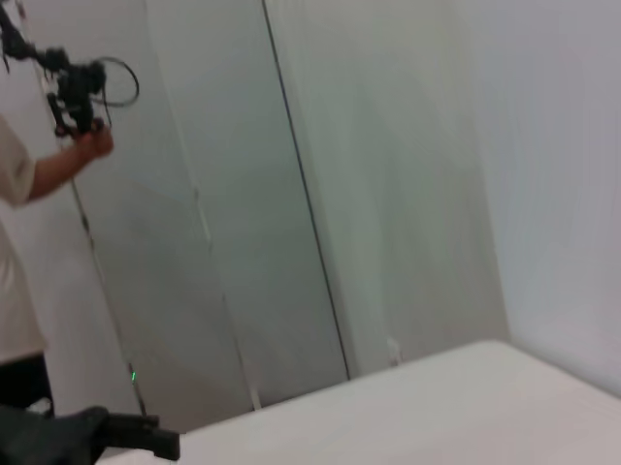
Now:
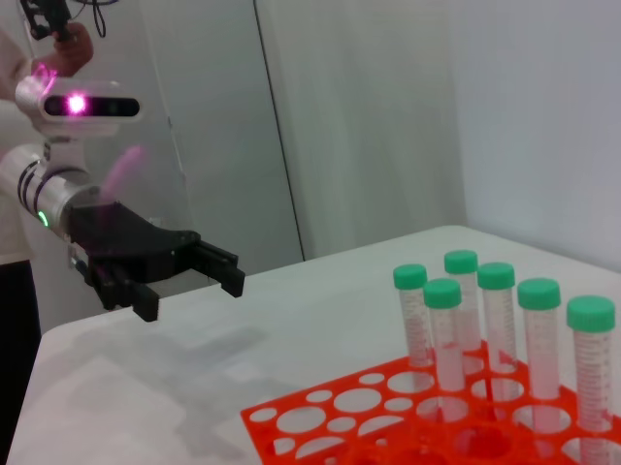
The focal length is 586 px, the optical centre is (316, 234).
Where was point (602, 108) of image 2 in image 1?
out of view
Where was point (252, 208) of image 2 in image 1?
[281, 279]
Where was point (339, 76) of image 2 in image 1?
[365, 152]
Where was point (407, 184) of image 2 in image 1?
[442, 275]
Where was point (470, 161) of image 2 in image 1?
[513, 270]
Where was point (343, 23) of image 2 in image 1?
[368, 99]
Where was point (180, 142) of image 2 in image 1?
[206, 214]
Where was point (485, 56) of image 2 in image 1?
[526, 159]
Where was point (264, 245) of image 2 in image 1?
[294, 317]
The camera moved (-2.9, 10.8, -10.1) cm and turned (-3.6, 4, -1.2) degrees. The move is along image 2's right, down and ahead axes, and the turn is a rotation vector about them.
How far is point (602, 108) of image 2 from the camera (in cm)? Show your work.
In image 1: out of view, so can't triangulate
Estimated depth ≈ 59.6 cm
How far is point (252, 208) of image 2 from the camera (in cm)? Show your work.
In image 1: (281, 279)
Lens distortion: small
Corrected for the turn = (281, 279) rotated by (3.6, -4, 1.2) degrees = (239, 241)
Disparity in y = 241 - 208 = 33 px
Pixels from centre = 241 - 234 = 7 px
Depth = (focal length × move down - pixels from centre × move ahead) / disparity = (586 × 10.8 - 7 × (-10.1)) / 33 = (6328.8 - (-70.7)) / 33 = 6399.5 / 33 = 193.9 cm
